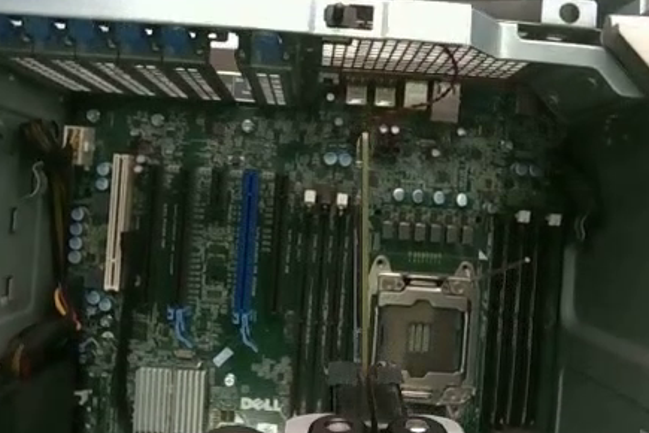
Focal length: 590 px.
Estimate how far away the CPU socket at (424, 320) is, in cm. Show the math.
Real size ≈ 8.3 cm
Endpoints: (424, 275), (424, 403)
Size in pixels = 403 - 275 = 128 px
Distance = focal length · real size / size in pixels = 590 · 8.3 / 128 = 38.3 cm
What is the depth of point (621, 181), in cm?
32.6
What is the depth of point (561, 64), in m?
0.255
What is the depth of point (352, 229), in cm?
38.3
